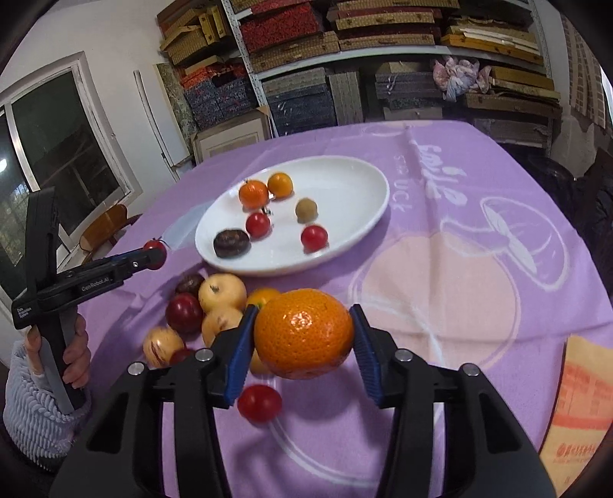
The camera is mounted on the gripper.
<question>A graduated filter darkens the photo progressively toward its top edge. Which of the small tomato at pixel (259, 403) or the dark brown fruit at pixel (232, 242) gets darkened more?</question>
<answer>The dark brown fruit</answer>
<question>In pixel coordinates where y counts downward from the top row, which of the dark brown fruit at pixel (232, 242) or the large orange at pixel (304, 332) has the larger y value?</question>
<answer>The large orange</answer>
